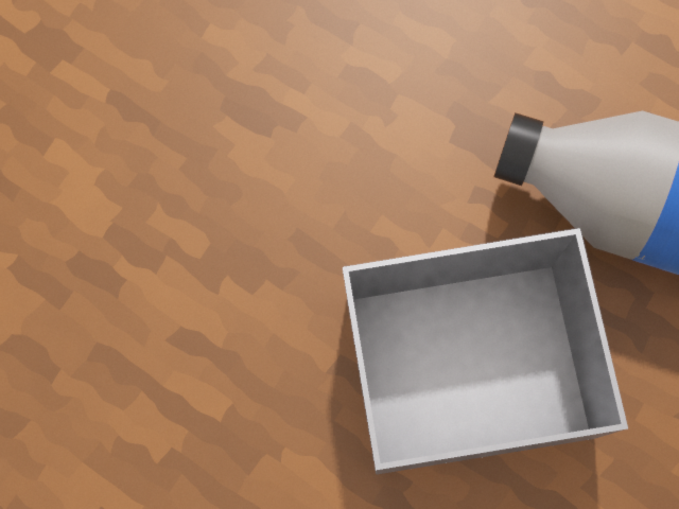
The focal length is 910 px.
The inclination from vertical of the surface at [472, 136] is 90°.
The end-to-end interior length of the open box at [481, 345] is 0.093 metres.
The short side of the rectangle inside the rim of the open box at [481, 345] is 0.077 metres.
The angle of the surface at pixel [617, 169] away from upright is 58°.
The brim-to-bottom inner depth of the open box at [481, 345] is 0.053 metres.
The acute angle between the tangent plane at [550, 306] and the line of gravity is 90°.
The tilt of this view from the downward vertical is 16°.
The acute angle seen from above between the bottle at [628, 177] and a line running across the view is 20°.
